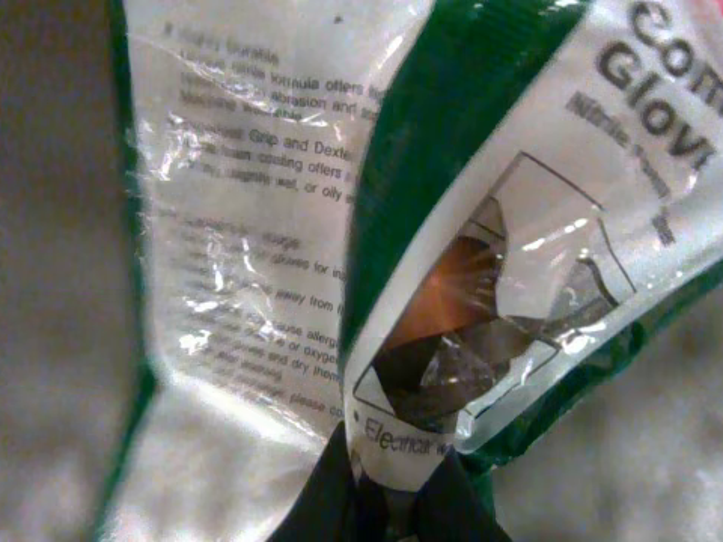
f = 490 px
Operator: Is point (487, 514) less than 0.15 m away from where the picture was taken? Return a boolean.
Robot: true
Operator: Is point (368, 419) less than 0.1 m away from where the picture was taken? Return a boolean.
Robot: true
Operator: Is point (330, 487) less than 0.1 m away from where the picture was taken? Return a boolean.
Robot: true
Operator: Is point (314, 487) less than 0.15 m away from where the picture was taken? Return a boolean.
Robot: true
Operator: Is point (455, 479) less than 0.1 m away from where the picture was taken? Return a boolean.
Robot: true
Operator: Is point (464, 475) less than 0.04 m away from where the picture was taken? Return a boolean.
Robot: false
